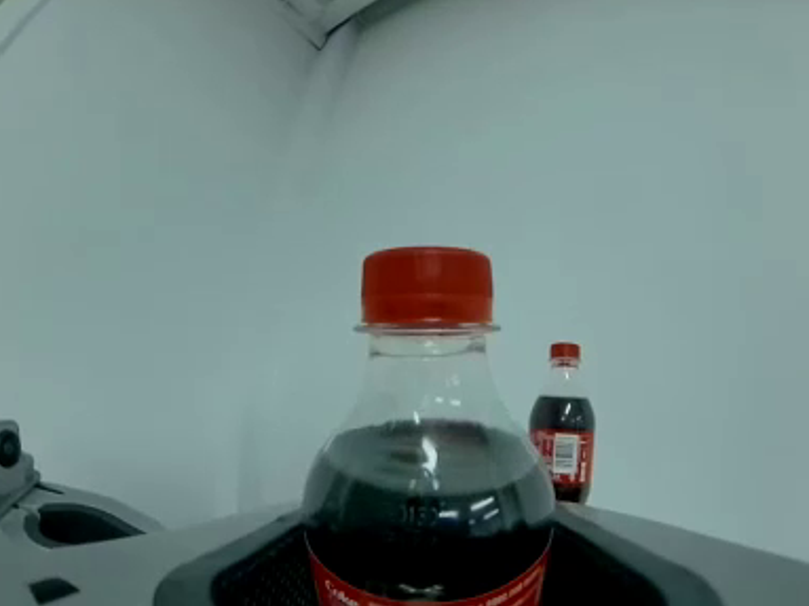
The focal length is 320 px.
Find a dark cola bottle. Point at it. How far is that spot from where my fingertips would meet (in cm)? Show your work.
Where the fingertips would meet: at (410, 492), depth ≈ 10.7 cm
Dark cola bottle: at (562, 412), depth ≈ 26.9 cm
Forward = object depth - fingertip depth = 26.9 - 10.7 = 16.2 cm
Right of the fingertips ≈ 12.6 cm
Down from the fingertips ≈ 0.9 cm
Straight-line distance = sqrt(forward^2 + right^2 + down^2) = sqrt(16.2^2 + 12.6^2 + 0.9^2) = 20.5 cm
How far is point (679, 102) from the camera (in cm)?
41.5
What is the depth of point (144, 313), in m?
0.60
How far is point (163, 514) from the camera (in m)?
0.59
